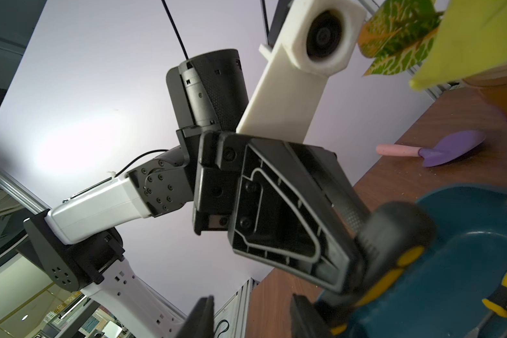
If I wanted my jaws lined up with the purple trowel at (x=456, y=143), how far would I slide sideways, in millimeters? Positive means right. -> +348
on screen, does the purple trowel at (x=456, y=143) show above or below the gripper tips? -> above
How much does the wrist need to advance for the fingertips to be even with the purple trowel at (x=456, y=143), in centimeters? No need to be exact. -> 28
